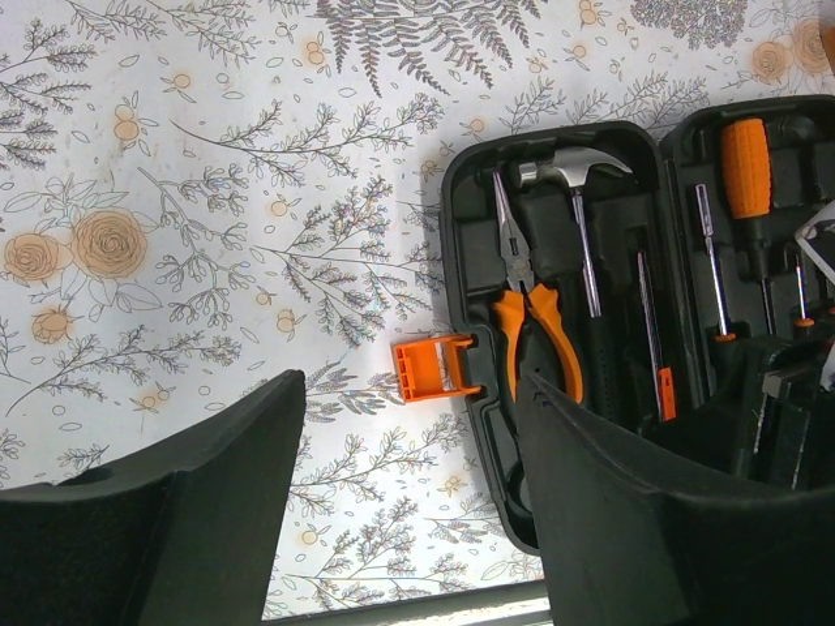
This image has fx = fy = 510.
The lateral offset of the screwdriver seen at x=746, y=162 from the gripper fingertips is 21.4 centimeters right.
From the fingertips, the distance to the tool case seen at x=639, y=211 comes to 23.2 centimeters.
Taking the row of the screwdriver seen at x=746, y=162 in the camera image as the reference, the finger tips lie below it.
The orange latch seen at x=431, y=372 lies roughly 15.7 centimeters from the fingertips.
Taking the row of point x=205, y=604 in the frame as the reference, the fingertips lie above it.
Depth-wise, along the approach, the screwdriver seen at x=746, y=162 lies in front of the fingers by 20.3 centimeters.
